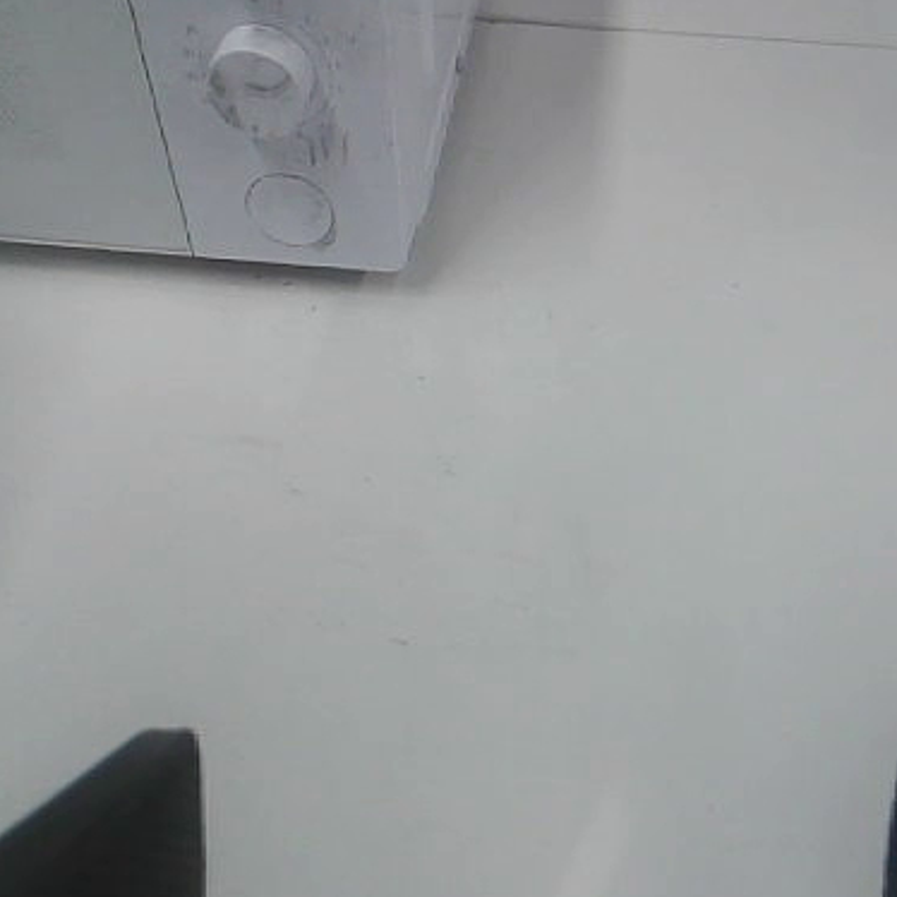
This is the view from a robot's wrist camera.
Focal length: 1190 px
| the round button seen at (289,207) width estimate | 0.035 m. |
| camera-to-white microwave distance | 0.466 m. |
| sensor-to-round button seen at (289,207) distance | 0.497 m. |
